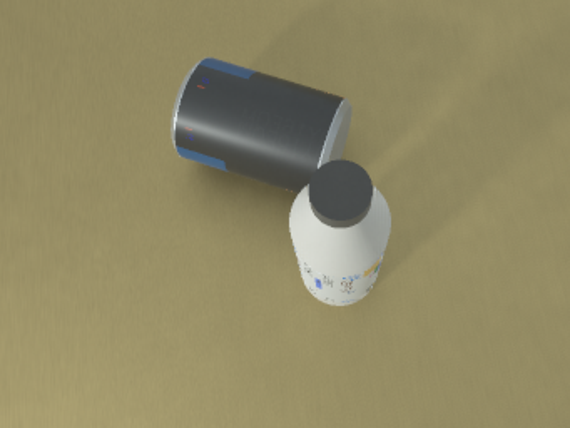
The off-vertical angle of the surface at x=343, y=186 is 90°.
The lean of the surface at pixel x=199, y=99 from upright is 77°.
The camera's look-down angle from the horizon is 72°.
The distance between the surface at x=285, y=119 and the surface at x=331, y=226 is 0.13 m.
